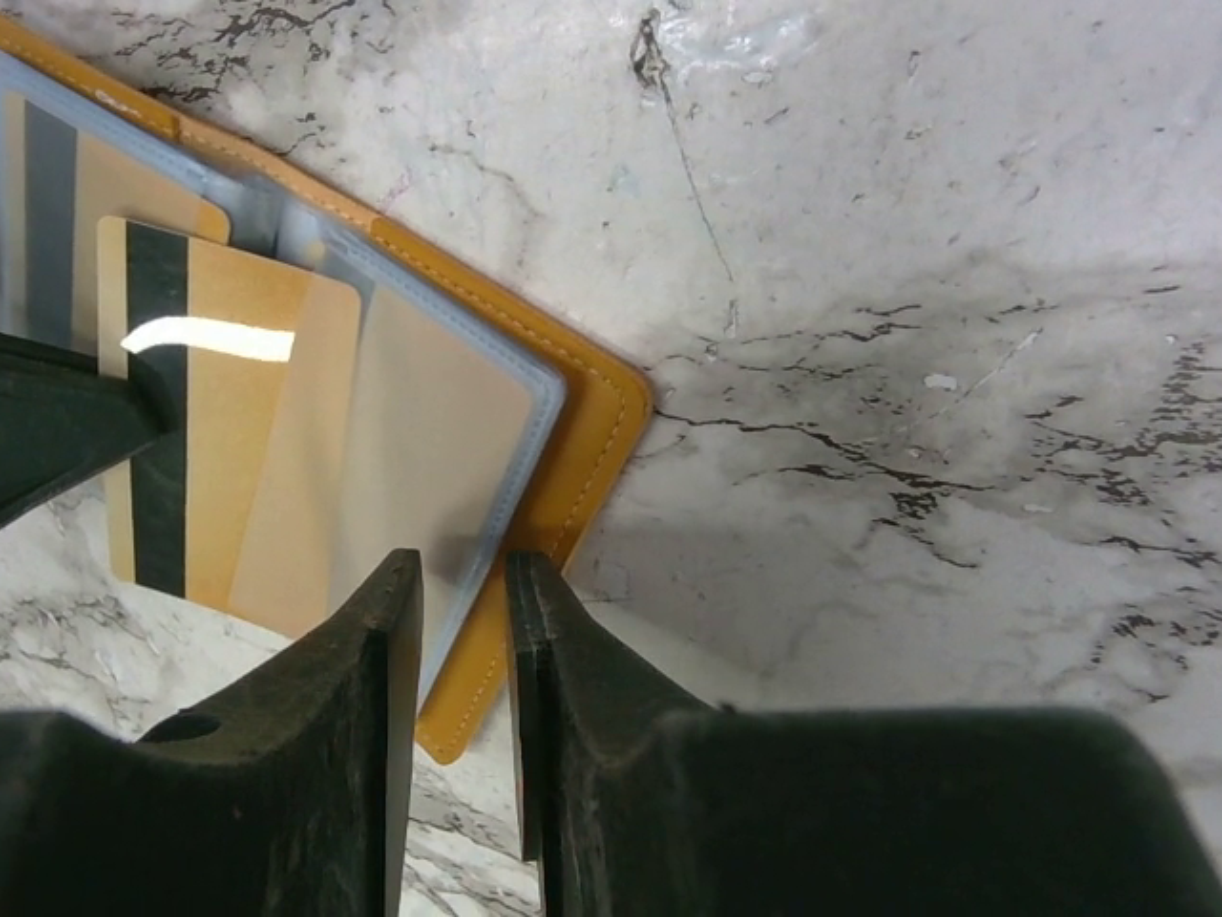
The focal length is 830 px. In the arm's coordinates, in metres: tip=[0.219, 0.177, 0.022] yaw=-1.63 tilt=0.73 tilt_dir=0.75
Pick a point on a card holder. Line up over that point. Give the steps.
Card holder: at (602, 415)
Going straight down, the gripper lands at: (477, 557)
Gap right in the image ≈ 0.020 m
Gap up in the image ≈ 0.030 m
Image right, in the arm's axes = (cos(yaw), sin(yaw)) = (cos(-1.63), sin(-1.63)) = (-0.059, -0.998)
Image up, in the arm's axes = (-sin(yaw), cos(yaw)) = (0.998, -0.059)
Move = gap right × image right + gap up × image up = 0.020 × (-0.059, -0.998) + 0.030 × (0.998, -0.059) = (0.029, -0.022) m
Target = tip + move = (0.219, 0.177) + (0.029, -0.022) = (0.248, 0.155) m
Length of the move = √(0.029² + (-0.022)²) = 0.036 m
Lined up before moving (within 0.02 m)? 0.036 ≥ 0.02, so no
